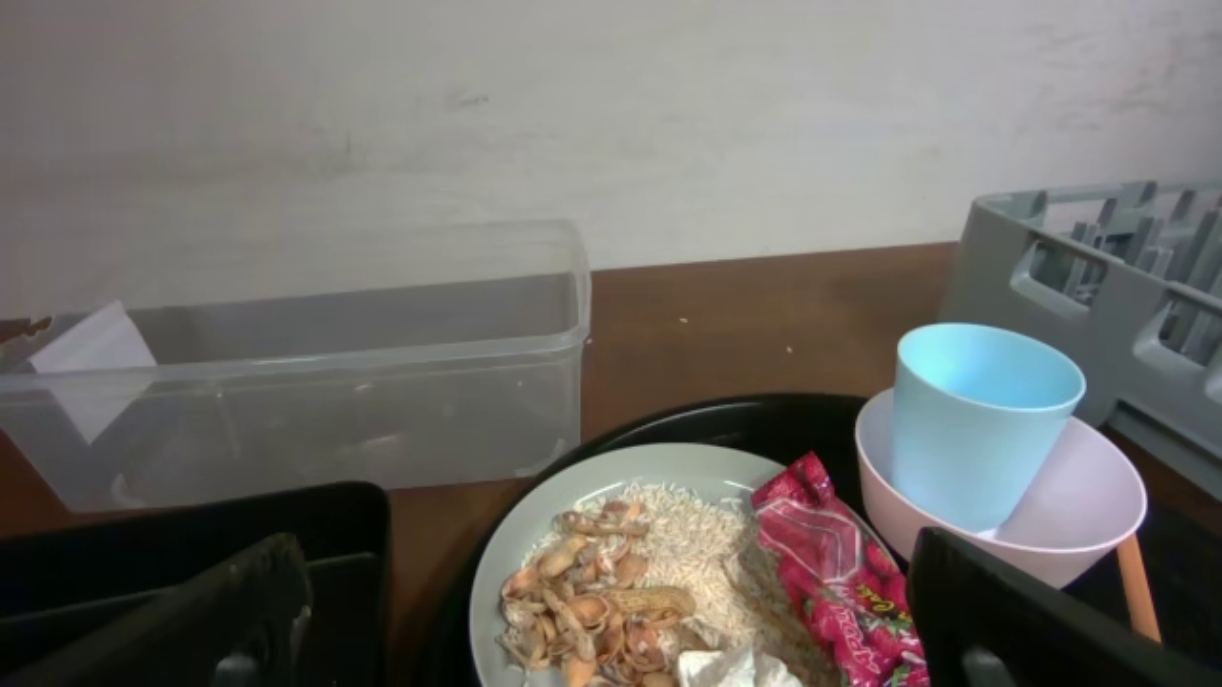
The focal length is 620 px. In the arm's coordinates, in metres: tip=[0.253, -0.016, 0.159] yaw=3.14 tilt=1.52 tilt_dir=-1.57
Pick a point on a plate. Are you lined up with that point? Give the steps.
Plate: at (550, 508)
Going straight down, the gripper lands: below the image
Gap right in the image ≈ -0.036 m
Gap up in the image ≈ 0.170 m
Image right, in the arm's axes = (cos(yaw), sin(yaw)) = (cos(3.14), sin(3.14)) = (-1.000, 0.002)
Image up, in the arm's axes = (-sin(yaw), cos(yaw)) = (-0.002, -1.000)
Move = gap right × image right + gap up × image up = -0.036 × (-1.000, 0.002) + 0.170 × (-0.002, -1.000) = (0.036, -0.170) m
Goal = tip + move = (0.253, -0.016) + (0.036, -0.170) = (0.289, -0.186) m
Length of the move = √(0.036² + (-0.170)²) = 0.174 m
Lined up (within 0.02 m)? 0.174 ≥ 0.02, so no
